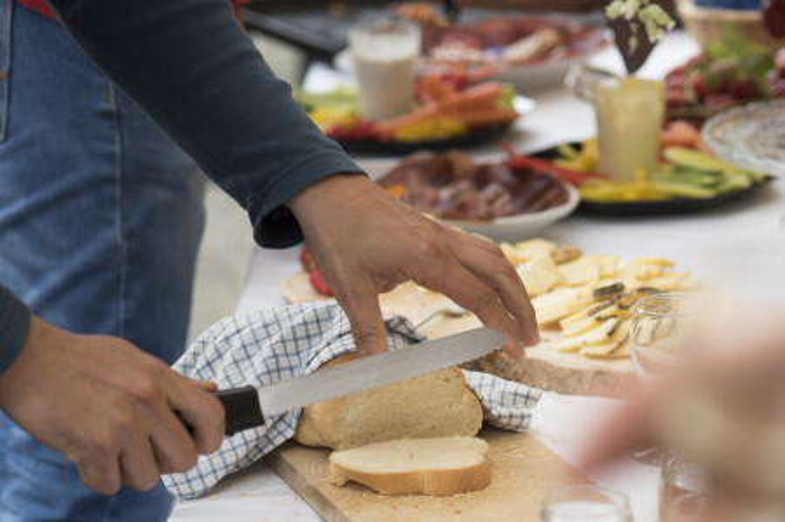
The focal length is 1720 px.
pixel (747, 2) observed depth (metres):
2.8
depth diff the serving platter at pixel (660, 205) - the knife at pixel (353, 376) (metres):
0.7
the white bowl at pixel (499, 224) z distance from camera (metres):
2.1
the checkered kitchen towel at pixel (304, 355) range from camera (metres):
1.7
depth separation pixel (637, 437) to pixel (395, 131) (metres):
1.6
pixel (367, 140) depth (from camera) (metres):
2.6
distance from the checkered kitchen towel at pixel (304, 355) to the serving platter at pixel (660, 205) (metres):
0.7
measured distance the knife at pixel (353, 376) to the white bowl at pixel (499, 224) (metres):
0.7
